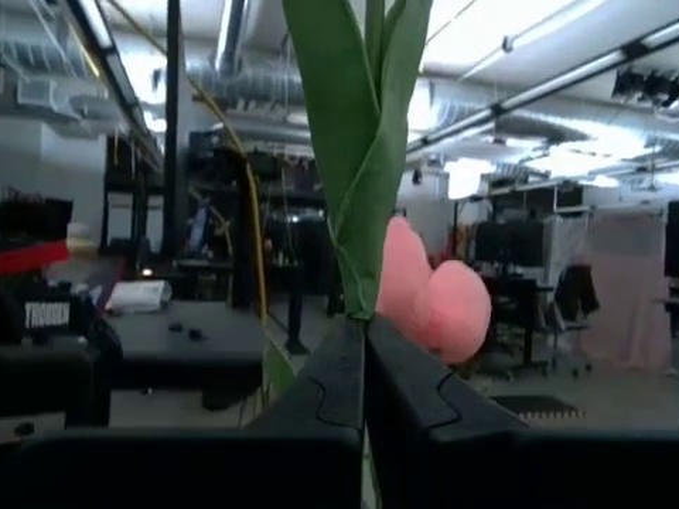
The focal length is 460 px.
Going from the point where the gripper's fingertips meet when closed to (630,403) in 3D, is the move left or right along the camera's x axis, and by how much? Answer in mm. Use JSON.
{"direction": "right", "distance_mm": 2240}

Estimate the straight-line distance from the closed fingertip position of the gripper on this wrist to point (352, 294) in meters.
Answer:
0.01

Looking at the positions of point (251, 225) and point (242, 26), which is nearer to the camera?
point (251, 225)

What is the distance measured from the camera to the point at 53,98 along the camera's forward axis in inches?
168.56

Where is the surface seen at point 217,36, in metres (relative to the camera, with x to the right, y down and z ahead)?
(-1.017, -1.811, 3.751)

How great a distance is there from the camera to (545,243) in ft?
13.58

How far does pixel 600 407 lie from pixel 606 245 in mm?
1738

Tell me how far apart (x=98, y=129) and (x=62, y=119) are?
0.34 meters

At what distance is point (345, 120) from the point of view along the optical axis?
0.11 meters

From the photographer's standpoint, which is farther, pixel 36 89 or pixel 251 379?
pixel 36 89

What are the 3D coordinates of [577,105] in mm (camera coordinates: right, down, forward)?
(2472, -1551, 4858)

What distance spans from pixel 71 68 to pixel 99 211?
1.33 m

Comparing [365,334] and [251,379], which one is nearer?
[365,334]

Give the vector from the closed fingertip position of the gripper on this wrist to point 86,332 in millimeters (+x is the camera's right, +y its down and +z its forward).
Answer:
(-271, 64, 358)

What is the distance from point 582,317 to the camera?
4.39m

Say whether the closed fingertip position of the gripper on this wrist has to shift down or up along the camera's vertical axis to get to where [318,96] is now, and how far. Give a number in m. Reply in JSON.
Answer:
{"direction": "up", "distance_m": 0.056}

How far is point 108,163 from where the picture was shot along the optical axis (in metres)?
4.52

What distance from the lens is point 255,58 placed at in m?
4.09

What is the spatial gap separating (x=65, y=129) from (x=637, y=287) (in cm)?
573.1

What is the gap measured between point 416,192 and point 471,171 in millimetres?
675

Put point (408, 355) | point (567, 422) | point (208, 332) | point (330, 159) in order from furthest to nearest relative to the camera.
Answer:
point (567, 422) → point (208, 332) → point (330, 159) → point (408, 355)

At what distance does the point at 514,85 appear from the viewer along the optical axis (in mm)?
4552

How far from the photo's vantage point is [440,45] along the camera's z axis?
403.1cm

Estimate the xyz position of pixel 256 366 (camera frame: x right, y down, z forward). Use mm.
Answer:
(-126, 171, 692)

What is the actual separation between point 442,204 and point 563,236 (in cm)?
134.1

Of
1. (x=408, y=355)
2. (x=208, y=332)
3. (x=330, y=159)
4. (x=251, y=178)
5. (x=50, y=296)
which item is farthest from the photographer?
(x=251, y=178)

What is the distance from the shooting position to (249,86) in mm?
4115
